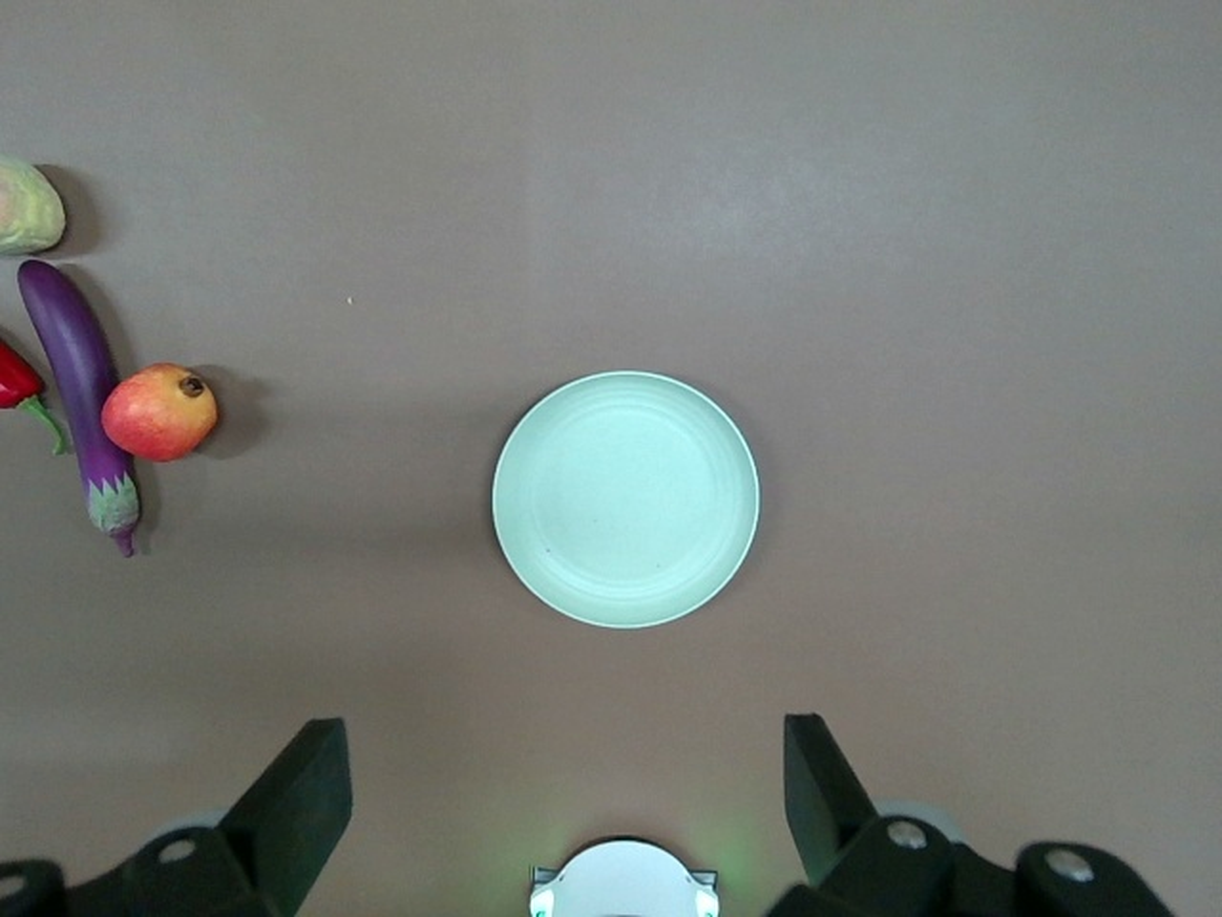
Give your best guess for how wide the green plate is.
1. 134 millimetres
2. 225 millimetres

2

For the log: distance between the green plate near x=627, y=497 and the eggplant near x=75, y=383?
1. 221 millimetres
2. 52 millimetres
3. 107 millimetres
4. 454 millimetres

4

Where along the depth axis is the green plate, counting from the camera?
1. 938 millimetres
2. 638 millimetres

2

